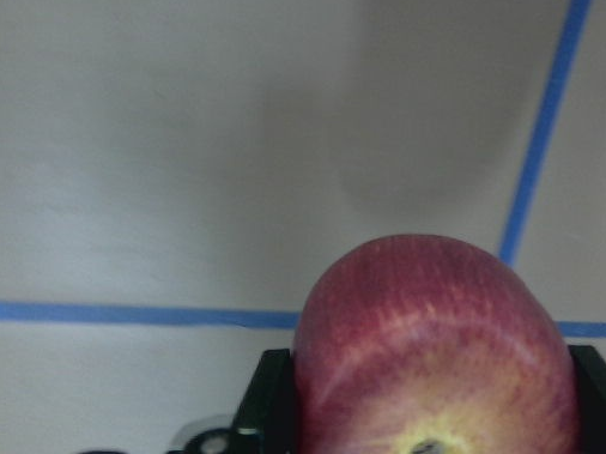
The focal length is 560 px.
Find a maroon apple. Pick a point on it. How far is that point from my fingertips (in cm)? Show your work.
Where the fingertips would meet: at (425, 367), depth ≈ 16.0 cm
Maroon apple: at (429, 351), depth ≈ 12.4 cm
Ahead = object depth - fingertip depth = 12.4 - 16.0 = -3.6 cm
Right of the fingertips ≈ -0.2 cm
Down from the fingertips ≈ -1.7 cm
Straight-line distance = √(ahead² + right² + down²) = √((-3.6)² + (-0.2)² + (-1.7)²) = 4.0 cm
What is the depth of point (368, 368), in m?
0.124
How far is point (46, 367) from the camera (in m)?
0.250
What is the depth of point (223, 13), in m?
0.217
